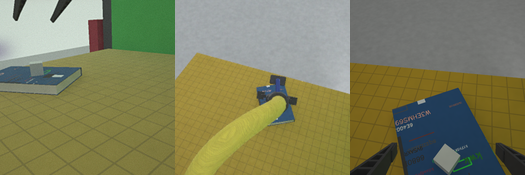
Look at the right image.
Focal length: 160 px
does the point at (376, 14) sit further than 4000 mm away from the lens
no
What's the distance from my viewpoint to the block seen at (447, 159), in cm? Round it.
Approximately 22 cm.
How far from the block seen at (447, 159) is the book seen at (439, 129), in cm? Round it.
Somewhere around 6 cm.
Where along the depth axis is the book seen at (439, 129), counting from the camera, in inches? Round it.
About 11 in from the camera.
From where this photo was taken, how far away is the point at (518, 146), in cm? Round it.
It's 27 cm away.
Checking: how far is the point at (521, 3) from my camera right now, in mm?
The depth is 1941 mm.
